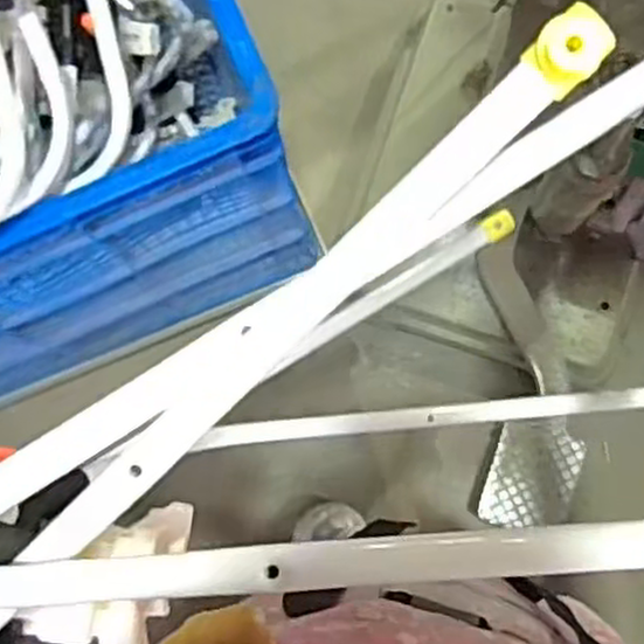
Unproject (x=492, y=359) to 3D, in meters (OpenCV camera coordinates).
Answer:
(0.260, 0.057, 1.299)

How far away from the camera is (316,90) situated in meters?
1.508

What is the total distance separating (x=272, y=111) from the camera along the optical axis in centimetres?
82.9

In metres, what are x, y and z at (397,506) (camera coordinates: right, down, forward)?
(0.126, 0.297, 1.396)

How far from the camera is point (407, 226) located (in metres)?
0.321

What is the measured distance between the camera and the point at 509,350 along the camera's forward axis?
1.281m

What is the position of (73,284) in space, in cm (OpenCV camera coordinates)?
(-26.9, -4.0, 103.5)

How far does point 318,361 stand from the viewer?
1.379 m

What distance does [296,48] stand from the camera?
5.362 feet

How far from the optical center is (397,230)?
12.66 inches

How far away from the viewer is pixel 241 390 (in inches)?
13.28

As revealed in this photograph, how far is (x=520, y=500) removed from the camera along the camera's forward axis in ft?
3.987
